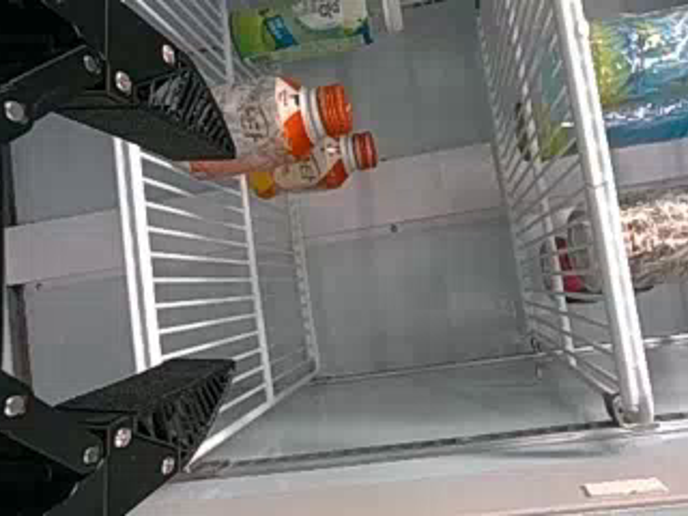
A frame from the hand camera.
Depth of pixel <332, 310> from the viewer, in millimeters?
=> 621 millimeters
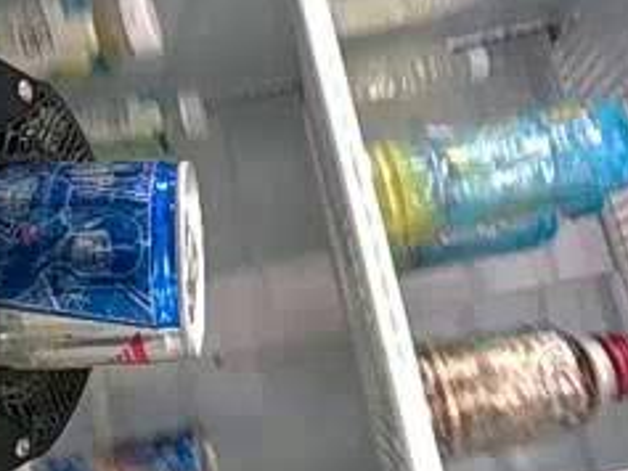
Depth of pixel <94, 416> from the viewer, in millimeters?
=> 579 millimeters
